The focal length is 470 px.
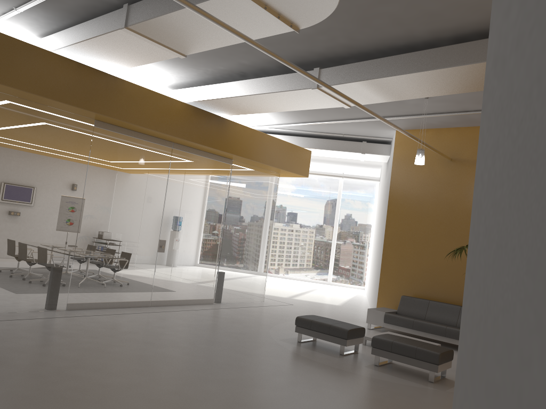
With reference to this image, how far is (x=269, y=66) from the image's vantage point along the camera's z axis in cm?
797

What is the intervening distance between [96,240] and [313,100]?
177 inches

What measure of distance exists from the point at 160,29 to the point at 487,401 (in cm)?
551

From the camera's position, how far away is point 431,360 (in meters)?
6.30

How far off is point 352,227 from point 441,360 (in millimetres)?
12882

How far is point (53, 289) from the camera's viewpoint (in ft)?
25.5

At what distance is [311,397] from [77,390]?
2383mm

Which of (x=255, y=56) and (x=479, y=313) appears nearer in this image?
(x=479, y=313)

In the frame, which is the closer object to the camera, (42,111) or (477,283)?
(477,283)

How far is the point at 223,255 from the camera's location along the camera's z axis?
10732mm

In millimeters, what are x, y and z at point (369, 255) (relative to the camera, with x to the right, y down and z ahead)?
(3712, 1985, 18240)

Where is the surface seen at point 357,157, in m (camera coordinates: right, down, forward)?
(2.33, -1.30, 13.01)

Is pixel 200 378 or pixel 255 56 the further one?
pixel 255 56

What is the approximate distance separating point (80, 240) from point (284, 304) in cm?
552

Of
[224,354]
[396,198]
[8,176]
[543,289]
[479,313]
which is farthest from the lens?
[396,198]

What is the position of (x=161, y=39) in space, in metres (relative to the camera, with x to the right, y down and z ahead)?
(-1.50, -2.22, 6.36)

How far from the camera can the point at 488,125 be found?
2869 mm

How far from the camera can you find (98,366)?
5.26 meters

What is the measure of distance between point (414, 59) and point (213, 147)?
4.64 meters

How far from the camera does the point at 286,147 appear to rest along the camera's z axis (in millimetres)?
11460

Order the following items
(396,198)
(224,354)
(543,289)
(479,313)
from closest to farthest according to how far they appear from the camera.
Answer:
1. (543,289)
2. (479,313)
3. (224,354)
4. (396,198)

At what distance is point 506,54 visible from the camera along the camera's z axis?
104 inches

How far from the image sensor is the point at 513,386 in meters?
1.98
